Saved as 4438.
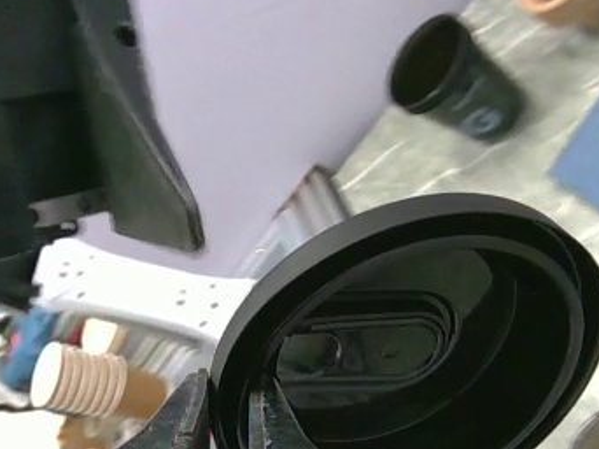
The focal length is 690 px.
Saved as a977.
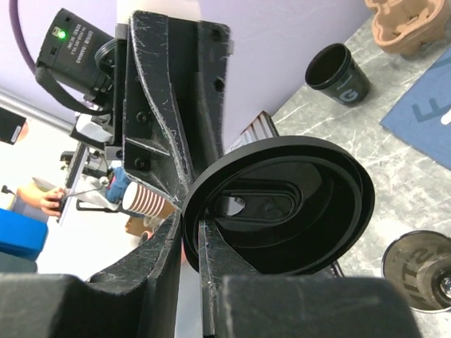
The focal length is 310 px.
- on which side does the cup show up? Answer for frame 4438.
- right
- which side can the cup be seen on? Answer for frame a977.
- right
